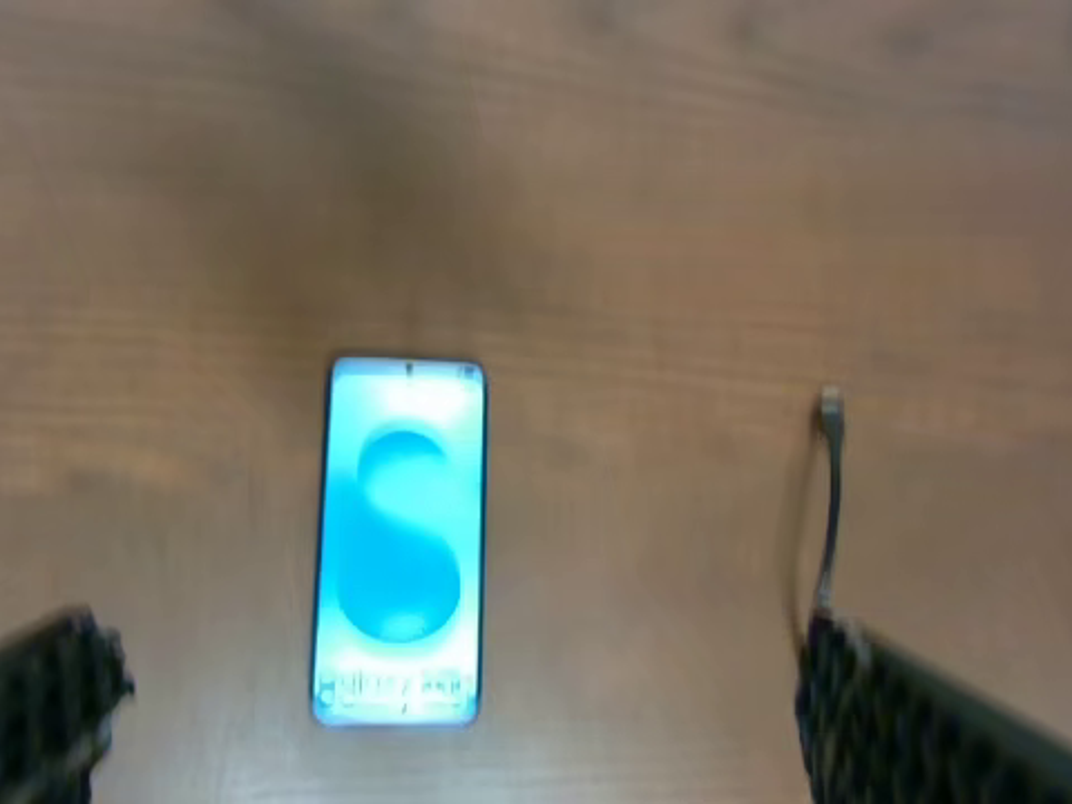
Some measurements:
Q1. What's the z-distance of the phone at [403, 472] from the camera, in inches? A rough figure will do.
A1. Approximately 13in.

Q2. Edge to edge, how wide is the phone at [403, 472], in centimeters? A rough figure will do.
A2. Approximately 7cm.

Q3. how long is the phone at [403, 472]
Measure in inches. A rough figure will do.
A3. Approximately 6in.

